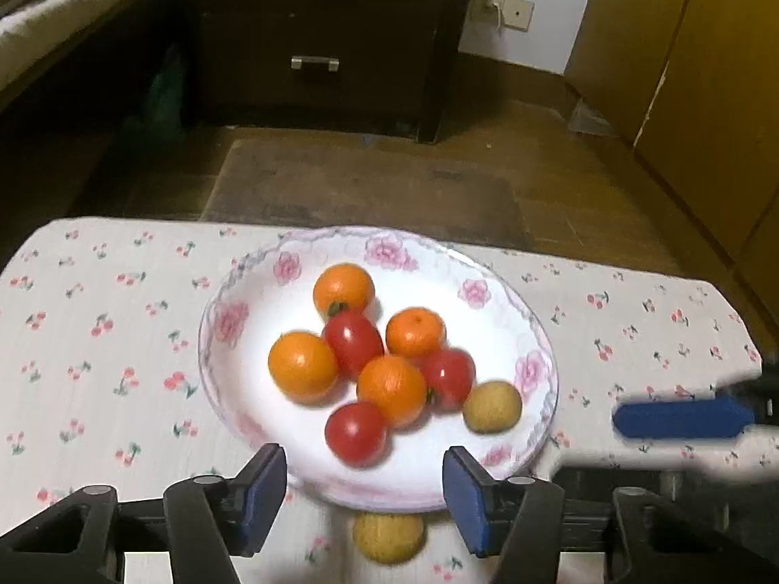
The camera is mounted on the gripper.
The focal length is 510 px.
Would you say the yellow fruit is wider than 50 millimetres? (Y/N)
N
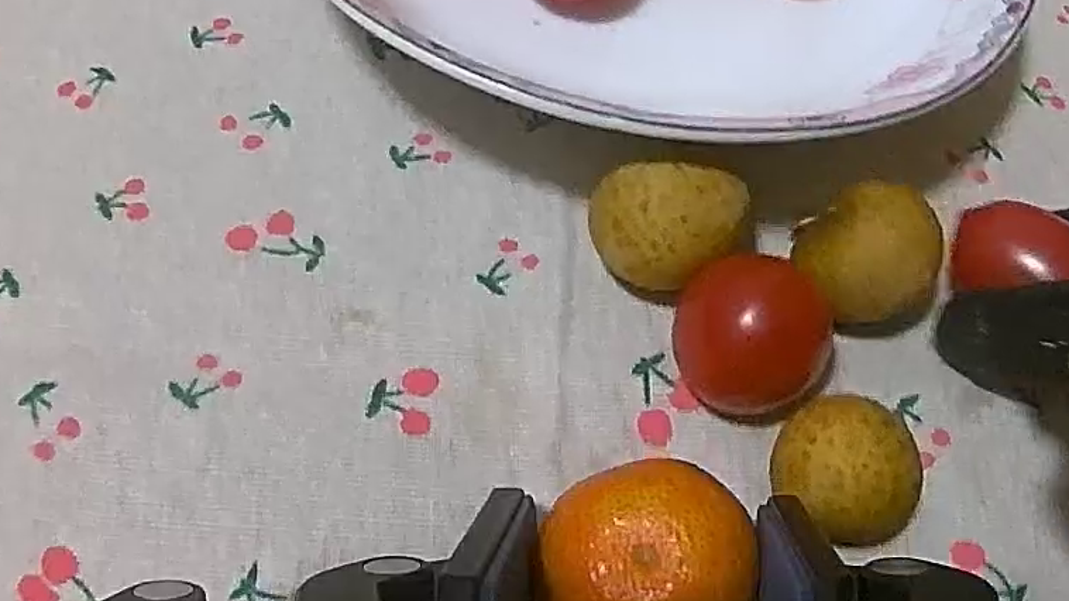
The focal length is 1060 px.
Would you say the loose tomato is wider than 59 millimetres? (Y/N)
N
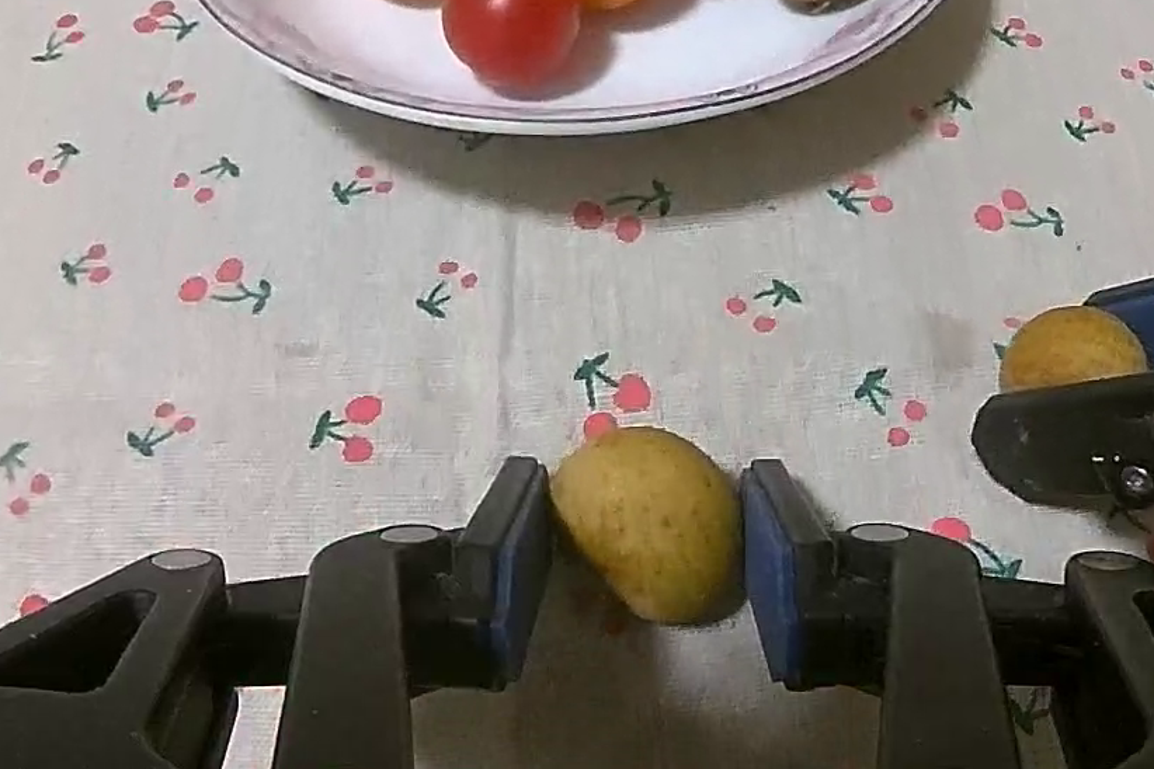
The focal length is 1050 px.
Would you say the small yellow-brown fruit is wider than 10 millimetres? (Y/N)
Y
